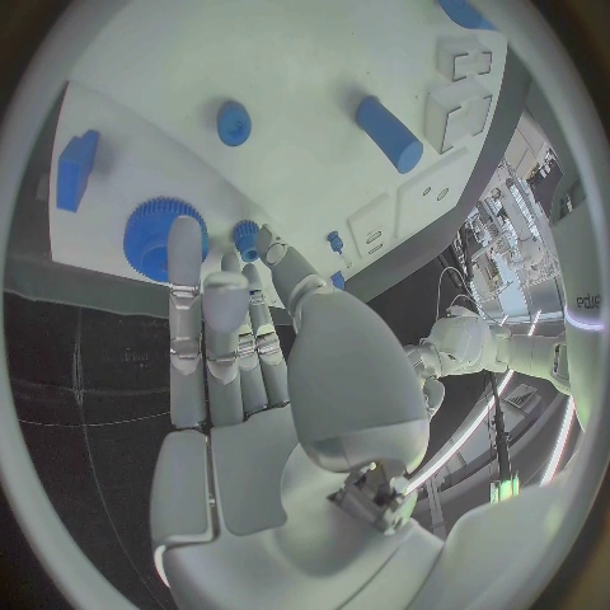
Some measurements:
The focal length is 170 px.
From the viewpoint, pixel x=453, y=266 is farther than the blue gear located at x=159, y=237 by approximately 0.506 m.
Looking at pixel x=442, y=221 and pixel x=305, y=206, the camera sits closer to pixel x=305, y=206.
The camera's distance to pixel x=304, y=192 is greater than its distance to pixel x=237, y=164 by 0.041 m.
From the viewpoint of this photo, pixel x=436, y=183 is 0.153 m away.
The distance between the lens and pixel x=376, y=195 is 0.154 m.
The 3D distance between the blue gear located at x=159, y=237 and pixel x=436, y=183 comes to 0.282 m.
